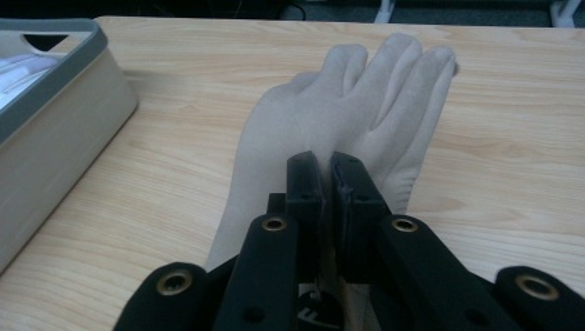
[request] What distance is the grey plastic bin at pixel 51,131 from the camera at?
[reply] 24.4 centimeters.
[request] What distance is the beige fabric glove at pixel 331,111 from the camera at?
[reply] 12.8 centimeters.
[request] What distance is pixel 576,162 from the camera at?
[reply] 22.5 centimeters.
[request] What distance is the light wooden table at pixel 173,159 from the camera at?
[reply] 28.0 centimeters.
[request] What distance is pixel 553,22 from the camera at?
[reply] 133.3 centimeters.
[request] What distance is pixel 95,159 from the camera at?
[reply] 29.3 centimeters.
